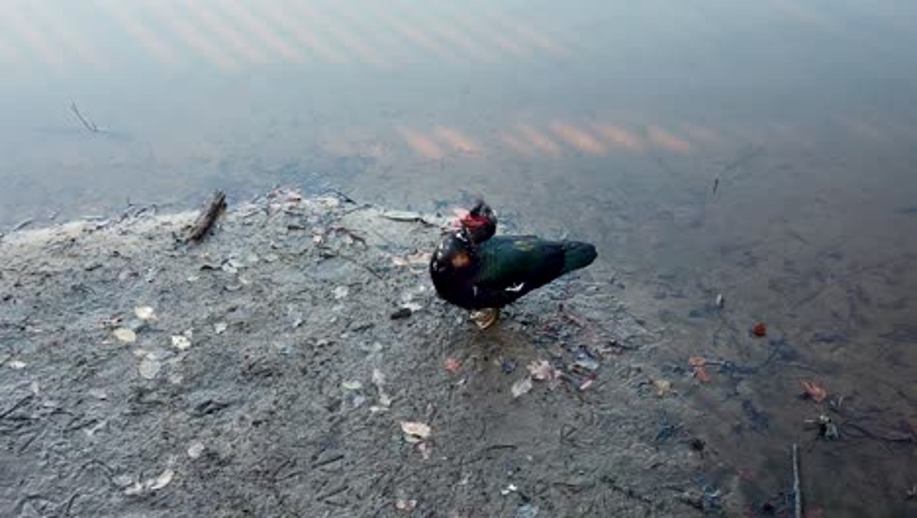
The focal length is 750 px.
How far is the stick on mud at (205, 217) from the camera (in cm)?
555.1
